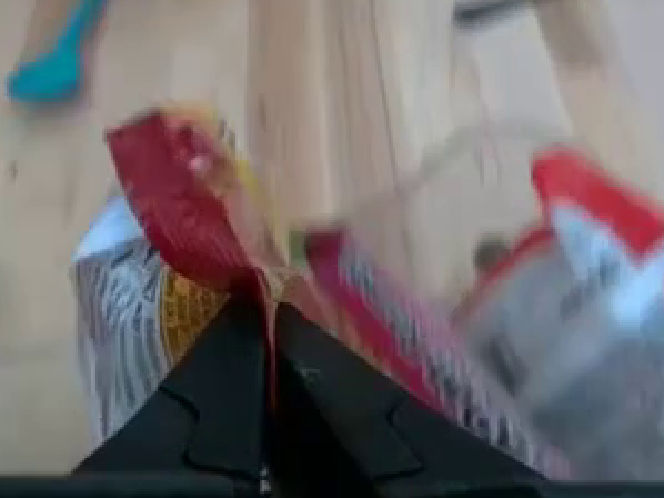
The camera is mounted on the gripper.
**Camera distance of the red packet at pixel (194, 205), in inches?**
Seen from the camera, the red packet at pixel (194, 205) lies at a depth of 4.4 inches.

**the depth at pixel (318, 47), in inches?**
The distance between the camera and pixel (318, 47) comes out to 16.7 inches.

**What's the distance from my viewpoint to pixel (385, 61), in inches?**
The distance between the camera and pixel (385, 61) comes out to 16.8 inches.

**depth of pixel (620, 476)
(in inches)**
Along the camera's viewing axis, pixel (620, 476) is 9.4 inches out.

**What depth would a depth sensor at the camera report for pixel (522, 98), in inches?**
Along the camera's viewing axis, pixel (522, 98) is 16.6 inches out.

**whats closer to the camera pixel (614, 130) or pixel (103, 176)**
Of pixel (614, 130) and pixel (103, 176), the one in front from the camera's view is pixel (103, 176).

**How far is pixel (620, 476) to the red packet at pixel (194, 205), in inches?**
Measured in 3D, the distance from pixel (620, 476) to the red packet at pixel (194, 205) is 7.2 inches.

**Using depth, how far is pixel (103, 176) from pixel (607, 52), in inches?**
Measured point to point, pixel (103, 176) and pixel (607, 52) are 11.9 inches apart.

